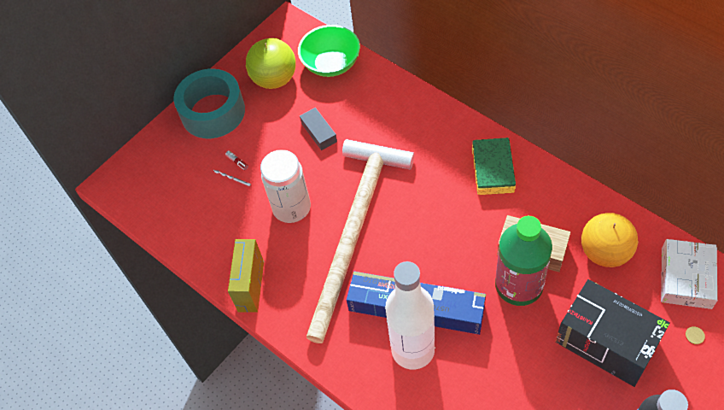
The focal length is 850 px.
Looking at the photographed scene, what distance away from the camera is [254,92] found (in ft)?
4.72

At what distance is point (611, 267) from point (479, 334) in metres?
0.22

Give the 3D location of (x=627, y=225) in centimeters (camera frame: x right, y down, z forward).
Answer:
(36.7, 2.9, 117.5)

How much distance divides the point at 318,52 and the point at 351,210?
33.5cm

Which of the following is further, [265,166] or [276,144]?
[276,144]

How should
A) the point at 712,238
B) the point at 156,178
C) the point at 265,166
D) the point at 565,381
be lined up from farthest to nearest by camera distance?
the point at 712,238, the point at 156,178, the point at 265,166, the point at 565,381

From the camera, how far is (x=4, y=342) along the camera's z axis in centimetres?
221.5

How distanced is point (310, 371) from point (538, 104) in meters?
0.70

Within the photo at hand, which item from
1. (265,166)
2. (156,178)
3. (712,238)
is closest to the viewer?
(265,166)

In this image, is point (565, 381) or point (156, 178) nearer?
point (565, 381)

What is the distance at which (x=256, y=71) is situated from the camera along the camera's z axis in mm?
1387

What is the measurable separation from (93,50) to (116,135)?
0.18 meters

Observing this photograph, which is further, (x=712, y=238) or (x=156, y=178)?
(x=712, y=238)

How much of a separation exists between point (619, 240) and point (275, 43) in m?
0.63

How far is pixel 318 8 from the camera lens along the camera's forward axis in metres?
2.74

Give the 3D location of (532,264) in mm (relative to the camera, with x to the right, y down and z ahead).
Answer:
(219, 76, 1097)

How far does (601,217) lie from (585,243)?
0.141ft

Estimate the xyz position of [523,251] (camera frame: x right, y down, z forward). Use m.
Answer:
(0.207, 0.060, 1.090)

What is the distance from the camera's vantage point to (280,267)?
4.133ft

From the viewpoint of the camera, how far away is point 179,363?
84.39 inches

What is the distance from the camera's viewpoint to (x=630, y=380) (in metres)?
1.11

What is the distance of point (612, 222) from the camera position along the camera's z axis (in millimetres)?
1175

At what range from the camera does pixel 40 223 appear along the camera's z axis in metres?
2.40
